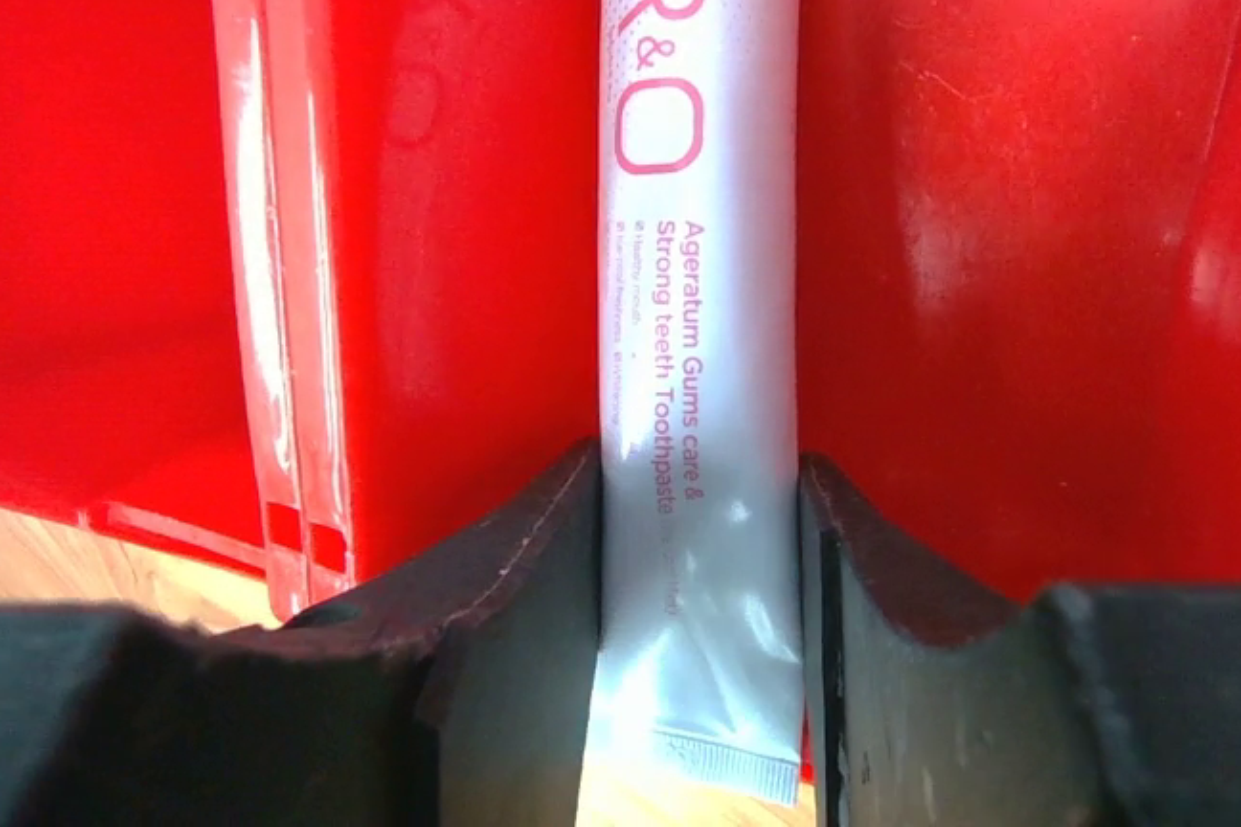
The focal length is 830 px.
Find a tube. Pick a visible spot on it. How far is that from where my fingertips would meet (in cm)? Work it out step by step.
Where the fingertips would meet: pixel (703, 462), depth ≈ 14.9 cm
Tube: pixel (696, 692), depth ≈ 12.3 cm
Forward = object depth - fingertip depth = 12.3 - 14.9 = -2.6 cm
Right of the fingertips ≈ 0.0 cm
Down from the fingertips ≈ 3.1 cm
Total distance = √(forward² + right² + down²) = √((-2.6)² + 0.0² + 3.1²) = 4.0 cm
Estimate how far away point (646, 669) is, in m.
0.124
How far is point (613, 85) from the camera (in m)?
0.118
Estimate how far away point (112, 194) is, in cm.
18.2
